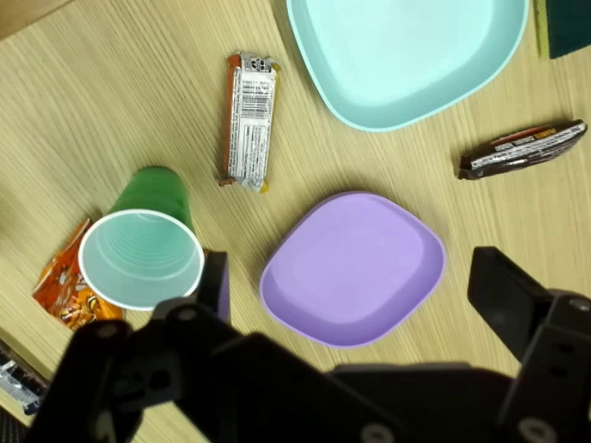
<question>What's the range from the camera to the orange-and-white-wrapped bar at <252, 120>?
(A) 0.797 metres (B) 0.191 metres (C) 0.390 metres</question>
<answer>(C)</answer>
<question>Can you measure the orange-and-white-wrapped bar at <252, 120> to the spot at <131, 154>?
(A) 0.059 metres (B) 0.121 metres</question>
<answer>(B)</answer>
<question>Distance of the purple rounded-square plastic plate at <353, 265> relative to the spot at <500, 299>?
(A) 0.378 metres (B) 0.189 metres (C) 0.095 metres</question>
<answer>(A)</answer>
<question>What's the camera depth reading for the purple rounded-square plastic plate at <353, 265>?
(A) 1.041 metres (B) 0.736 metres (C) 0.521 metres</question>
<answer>(C)</answer>
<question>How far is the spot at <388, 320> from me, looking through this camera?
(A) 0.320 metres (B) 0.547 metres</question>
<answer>(B)</answer>
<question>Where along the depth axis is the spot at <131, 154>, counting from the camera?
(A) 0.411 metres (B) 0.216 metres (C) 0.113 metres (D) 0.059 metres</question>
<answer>(A)</answer>
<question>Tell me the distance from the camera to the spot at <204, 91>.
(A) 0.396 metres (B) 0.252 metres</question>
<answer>(A)</answer>
